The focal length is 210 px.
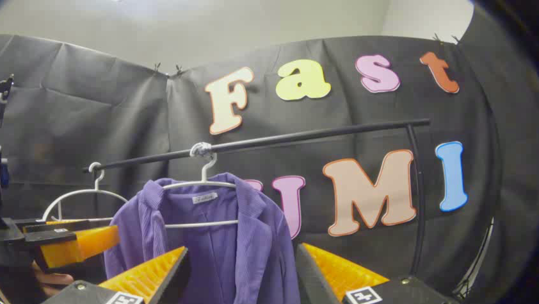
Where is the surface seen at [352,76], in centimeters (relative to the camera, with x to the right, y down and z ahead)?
(38.6, -38.7, 82.1)

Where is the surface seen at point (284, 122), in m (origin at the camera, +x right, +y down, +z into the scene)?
(0.062, -0.136, 0.815)

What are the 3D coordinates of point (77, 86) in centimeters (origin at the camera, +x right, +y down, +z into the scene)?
(-77.3, -33.7, 51.6)

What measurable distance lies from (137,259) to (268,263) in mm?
282

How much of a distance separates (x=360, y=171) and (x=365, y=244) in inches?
11.88

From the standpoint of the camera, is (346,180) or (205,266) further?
(346,180)

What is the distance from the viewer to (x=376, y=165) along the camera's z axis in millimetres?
673

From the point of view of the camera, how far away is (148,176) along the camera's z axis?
2.317 feet

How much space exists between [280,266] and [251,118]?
650 mm

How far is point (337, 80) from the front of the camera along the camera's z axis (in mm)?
823

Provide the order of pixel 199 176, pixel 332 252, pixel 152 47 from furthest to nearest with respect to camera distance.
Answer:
pixel 152 47, pixel 199 176, pixel 332 252

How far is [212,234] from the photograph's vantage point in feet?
1.25

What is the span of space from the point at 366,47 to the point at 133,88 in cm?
121.1

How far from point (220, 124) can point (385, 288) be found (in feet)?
2.93

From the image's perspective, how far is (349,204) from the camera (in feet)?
2.17

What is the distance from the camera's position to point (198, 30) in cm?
108.0

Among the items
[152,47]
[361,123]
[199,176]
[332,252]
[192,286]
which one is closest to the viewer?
[192,286]

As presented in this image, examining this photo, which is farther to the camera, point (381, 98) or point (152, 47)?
point (152, 47)

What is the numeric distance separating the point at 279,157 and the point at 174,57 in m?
1.05

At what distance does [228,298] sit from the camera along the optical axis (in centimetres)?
34.9

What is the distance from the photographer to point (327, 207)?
68.3cm

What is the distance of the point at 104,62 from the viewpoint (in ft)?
2.21

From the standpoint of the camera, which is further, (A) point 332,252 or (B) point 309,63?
(B) point 309,63
